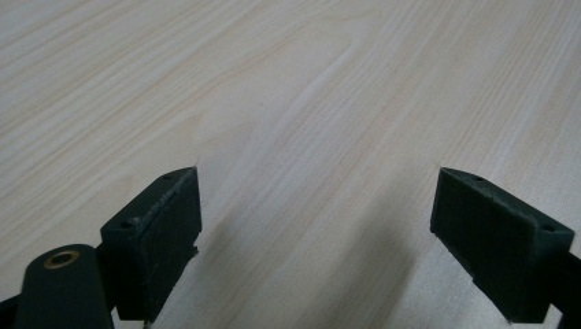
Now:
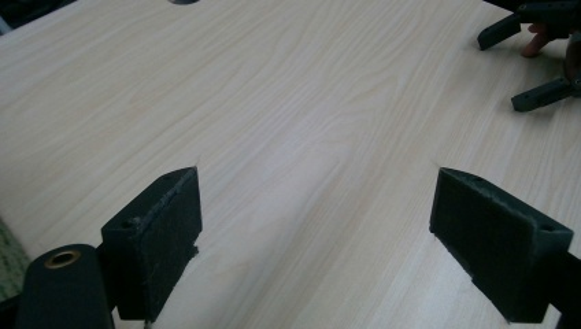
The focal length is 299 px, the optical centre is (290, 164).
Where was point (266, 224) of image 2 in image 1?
[222, 133]
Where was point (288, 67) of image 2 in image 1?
out of view
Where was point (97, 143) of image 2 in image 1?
out of view
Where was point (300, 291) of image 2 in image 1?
[272, 242]
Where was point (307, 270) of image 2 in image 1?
[287, 208]
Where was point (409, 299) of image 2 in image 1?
hidden
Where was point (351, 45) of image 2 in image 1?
out of view
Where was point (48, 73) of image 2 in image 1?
out of view
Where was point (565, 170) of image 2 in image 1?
out of view
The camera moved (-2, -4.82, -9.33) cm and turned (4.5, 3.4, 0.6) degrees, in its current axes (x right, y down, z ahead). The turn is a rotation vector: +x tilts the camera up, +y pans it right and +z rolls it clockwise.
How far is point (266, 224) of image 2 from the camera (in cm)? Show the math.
Same point in image 1: (222, 133)
Lens distortion: small
Corrected for the turn = (222, 133) rotated by (-4.5, -3.4, -0.6) degrees = (203, 157)
Disparity in y = 157 − 224 = -67 px
Pixels from centre = 157 − 164 = -7 px
Depth = (focal length × move down − pixels from centre × move ahead) ÷ disparity = (299 × (-4.82) − (-7) × (-9.33)) ÷ (-67) = (-1441.18 − 65.31) ÷ (-67) = -1506.49 ÷ (-67) = 22.5 cm
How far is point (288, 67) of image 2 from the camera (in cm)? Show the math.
Same point in image 1: out of view, so can't triangulate
Depth ≈ 31.4 cm
